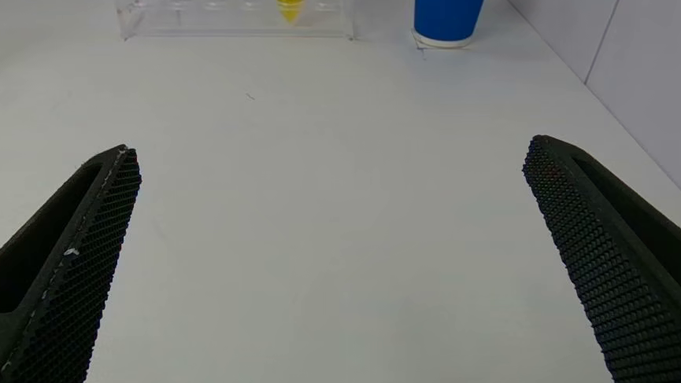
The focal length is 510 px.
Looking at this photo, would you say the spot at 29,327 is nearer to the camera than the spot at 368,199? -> yep
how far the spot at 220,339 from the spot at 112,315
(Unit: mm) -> The estimated distance from the spot at 112,315 to the spot at 220,339 is 58 mm.
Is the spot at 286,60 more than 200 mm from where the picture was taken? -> yep
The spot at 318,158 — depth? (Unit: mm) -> The spot at 318,158 has a depth from the camera of 362 mm.
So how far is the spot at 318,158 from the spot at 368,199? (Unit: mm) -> From the spot at 318,158 to the spot at 368,199 it is 53 mm.
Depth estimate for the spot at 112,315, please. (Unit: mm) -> Measured from the camera, the spot at 112,315 is 251 mm away.
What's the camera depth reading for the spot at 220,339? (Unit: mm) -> In this image, the depth of the spot at 220,339 is roughly 246 mm.
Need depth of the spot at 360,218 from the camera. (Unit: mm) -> Measured from the camera, the spot at 360,218 is 319 mm away.
